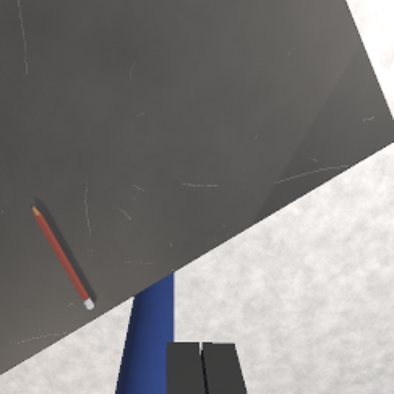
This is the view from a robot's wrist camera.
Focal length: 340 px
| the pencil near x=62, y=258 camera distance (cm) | 28.7 |
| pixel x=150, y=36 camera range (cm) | 25.2 |
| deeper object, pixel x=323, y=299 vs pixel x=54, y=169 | pixel x=323, y=299 |
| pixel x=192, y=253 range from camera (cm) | 30.2 |
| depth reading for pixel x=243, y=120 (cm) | 27.3 |
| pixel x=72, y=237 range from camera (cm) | 29.0 |
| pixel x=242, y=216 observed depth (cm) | 29.5 |
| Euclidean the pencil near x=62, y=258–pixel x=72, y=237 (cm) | 2.1 |
